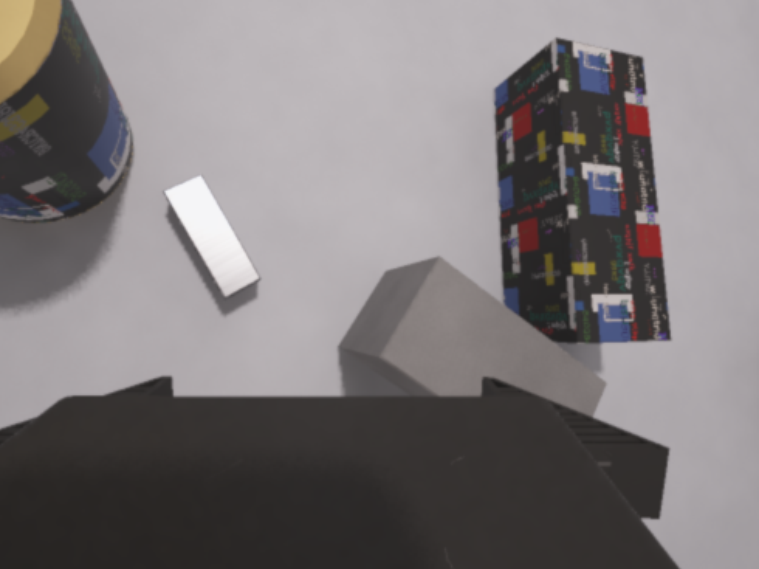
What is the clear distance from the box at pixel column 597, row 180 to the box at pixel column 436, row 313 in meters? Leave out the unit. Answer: 0.01
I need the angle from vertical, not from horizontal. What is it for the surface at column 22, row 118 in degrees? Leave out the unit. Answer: 0
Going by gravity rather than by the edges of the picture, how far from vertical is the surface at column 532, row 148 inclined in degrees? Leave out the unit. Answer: 0
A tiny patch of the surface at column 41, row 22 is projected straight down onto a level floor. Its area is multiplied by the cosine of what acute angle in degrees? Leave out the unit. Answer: 45
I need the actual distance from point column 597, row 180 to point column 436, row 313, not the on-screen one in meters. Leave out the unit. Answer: 0.12
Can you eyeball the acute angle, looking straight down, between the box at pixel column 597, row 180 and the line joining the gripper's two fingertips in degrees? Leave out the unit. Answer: 89
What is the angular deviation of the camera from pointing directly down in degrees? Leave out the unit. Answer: 19
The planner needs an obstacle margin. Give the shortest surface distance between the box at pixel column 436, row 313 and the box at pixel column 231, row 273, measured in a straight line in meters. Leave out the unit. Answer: 0.05
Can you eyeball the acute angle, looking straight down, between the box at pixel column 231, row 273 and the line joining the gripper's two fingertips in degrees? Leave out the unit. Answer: 58
